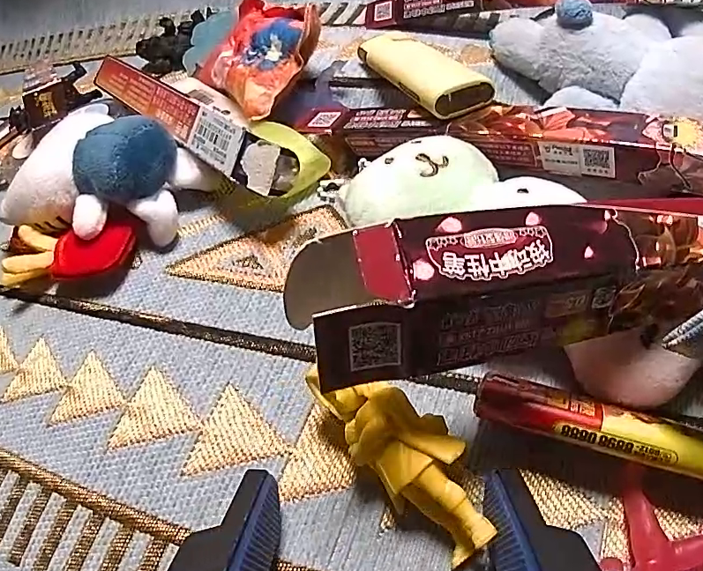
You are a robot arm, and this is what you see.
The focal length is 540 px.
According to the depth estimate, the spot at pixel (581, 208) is 107mm from the camera.
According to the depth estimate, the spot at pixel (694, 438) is 103mm from the camera.
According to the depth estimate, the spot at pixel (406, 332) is 98mm from the camera.
